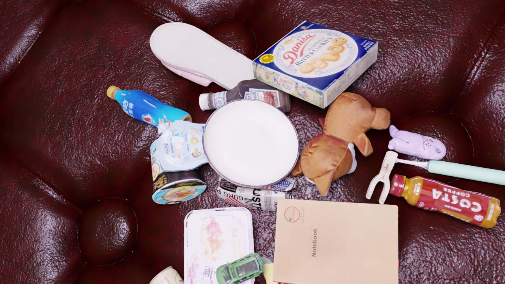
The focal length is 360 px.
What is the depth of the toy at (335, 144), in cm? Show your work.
Endpoints: (368, 102), (315, 186)
Actual span ≈ 19.2 cm
Span in the image = √((368 − 315)² + (186 − 102)²) = 99 px
Depth = focal length × actual span ÷ span in the image = 360 × 19.2 ÷ 99 = 69.8 cm
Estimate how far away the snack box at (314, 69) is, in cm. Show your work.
Endpoints: (254, 76), (377, 42)
Actual span ≈ 25.5 cm
Span in the image = √((377 − 254)² + (76 − 42)²) = 128 px
Depth = focal length × actual span ÷ span in the image = 360 × 25.5 ÷ 128 = 71.7 cm
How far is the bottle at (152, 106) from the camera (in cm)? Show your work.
Endpoints: (113, 85), (191, 121)
Actual span ≈ 19.7 cm
Span in the image = √((191 − 113)² + (121 − 85)²) = 86 px
Depth = focal length × actual span ÷ span in the image = 360 × 19.7 ÷ 86 = 82.5 cm
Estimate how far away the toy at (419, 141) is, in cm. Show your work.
Endpoints: (389, 133), (446, 151)
Actual span ≈ 11.4 cm
Span in the image = √((446 − 389)² + (151 − 133)²) = 60 px
Depth = focal length × actual span ÷ span in the image = 360 × 11.4 ÷ 60 = 68.4 cm
